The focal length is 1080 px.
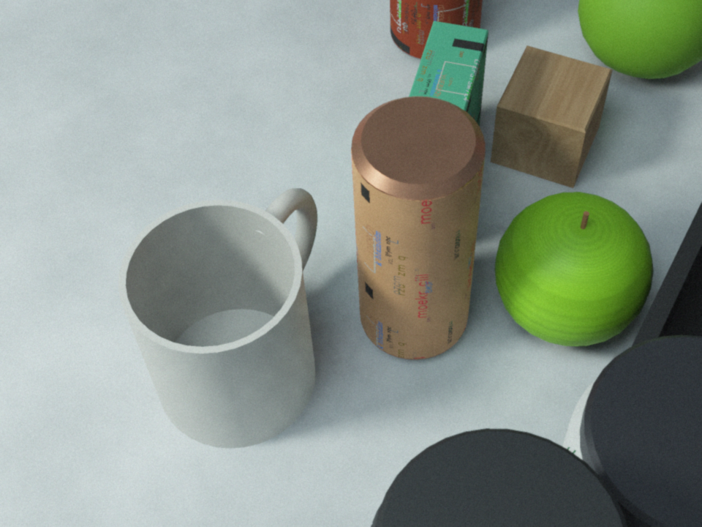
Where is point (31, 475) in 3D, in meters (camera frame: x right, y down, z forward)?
(-0.146, 0.097, 0.495)

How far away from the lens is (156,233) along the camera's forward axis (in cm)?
46.4

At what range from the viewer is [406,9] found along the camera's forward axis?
60.2 centimetres

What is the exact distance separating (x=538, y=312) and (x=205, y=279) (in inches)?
6.13

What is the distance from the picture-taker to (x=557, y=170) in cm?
56.9

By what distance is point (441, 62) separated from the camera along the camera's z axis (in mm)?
522

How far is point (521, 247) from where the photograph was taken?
487 millimetres

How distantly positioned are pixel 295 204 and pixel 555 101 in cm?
15.5

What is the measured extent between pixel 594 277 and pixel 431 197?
0.101m

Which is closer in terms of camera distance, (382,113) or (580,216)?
(382,113)

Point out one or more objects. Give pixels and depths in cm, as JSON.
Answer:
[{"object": "can", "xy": [416, 222], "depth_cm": 42.5}]

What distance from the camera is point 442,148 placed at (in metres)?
0.421

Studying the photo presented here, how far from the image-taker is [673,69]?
0.586 metres

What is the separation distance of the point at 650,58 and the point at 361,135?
0.739ft

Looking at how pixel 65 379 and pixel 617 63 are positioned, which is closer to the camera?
pixel 65 379

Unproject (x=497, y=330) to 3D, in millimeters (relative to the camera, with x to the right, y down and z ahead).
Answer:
(72, 33, 529)

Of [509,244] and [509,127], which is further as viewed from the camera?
[509,127]

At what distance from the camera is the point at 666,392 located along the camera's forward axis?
1.227 ft
